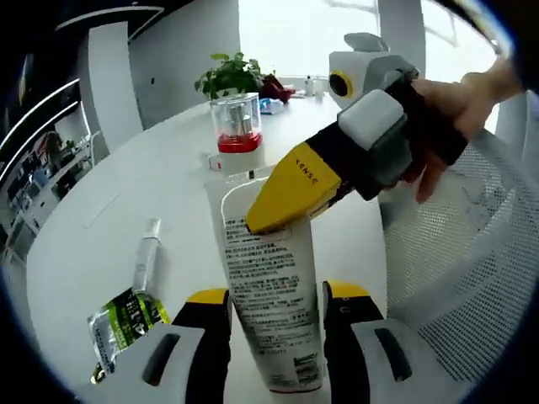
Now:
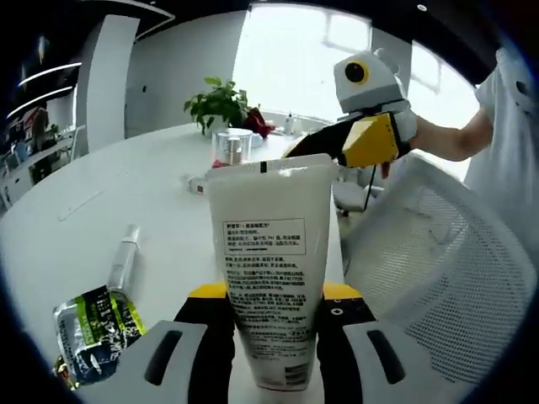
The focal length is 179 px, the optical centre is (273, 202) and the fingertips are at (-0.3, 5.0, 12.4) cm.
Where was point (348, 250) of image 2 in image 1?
[388, 214]
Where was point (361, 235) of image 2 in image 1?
[401, 197]
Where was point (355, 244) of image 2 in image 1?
[396, 208]
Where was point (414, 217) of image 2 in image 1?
[447, 175]
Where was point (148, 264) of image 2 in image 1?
[172, 258]
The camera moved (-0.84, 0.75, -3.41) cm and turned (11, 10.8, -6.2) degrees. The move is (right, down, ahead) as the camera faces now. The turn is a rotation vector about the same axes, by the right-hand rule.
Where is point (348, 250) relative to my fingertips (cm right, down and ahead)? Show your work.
Match in image 1: (388, 214)
Lens distortion: too large to triangulate
Depth by eye: about 28.1 cm
Right of the camera: about 12.9 cm
Down from the camera: about 8.3 cm
From the fingertips = (right, down, depth) - fingertips = (12.9, 8.3, 28.1) - (-0.3, 5.0, 12.4) = (13.2, 3.3, 15.7) cm
Is that point where the fingertips would close? no
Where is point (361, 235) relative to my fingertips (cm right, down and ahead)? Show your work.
Match in image 1: (401, 197)
Lens distortion: too large to triangulate
Depth by eye: about 27.2 cm
Right of the camera: about 14.9 cm
Down from the camera: about 5.6 cm
From the fingertips = (right, down, depth) - fingertips = (14.9, 5.6, 27.2) - (-0.3, 5.0, 12.4) = (15.2, 0.6, 14.8) cm
Is that point where the fingertips would close? no
